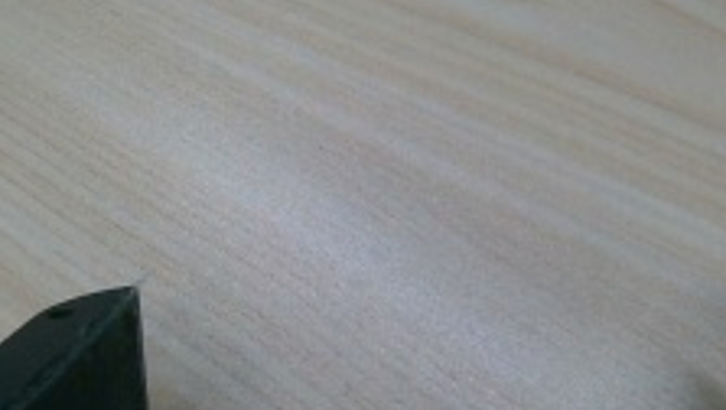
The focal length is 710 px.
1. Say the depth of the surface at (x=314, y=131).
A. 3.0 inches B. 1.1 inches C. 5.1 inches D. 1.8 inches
C.
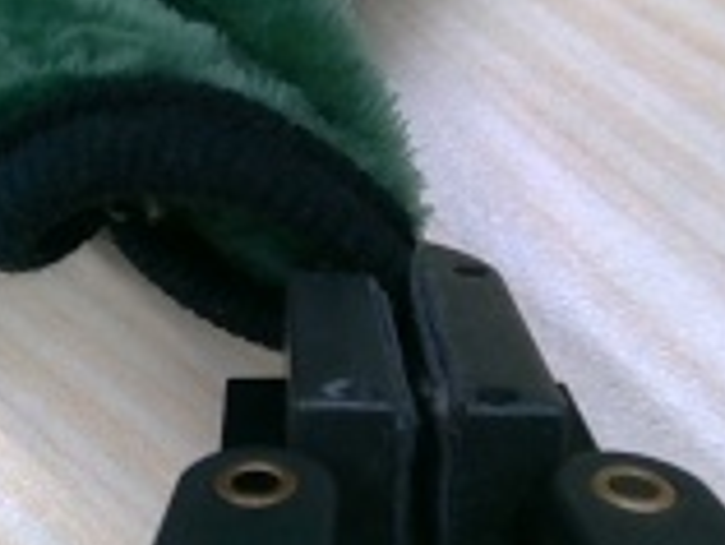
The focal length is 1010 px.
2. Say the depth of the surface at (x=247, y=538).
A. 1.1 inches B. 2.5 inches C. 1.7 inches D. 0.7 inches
B.
